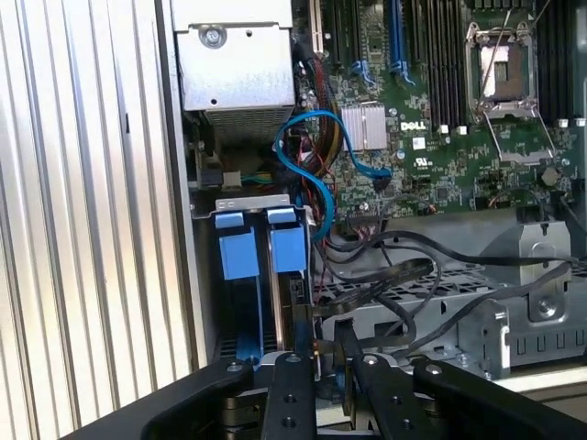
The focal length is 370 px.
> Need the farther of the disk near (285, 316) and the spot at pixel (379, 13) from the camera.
The spot at pixel (379, 13).
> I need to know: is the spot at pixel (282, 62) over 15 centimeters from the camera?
Yes.
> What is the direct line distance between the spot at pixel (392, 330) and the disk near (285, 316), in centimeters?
Around 10.7 centimeters.
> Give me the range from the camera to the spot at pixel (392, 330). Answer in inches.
Around 11.5 inches.
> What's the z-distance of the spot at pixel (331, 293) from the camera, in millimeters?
Around 341 millimeters.
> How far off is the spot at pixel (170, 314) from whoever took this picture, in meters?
Around 0.361 meters.
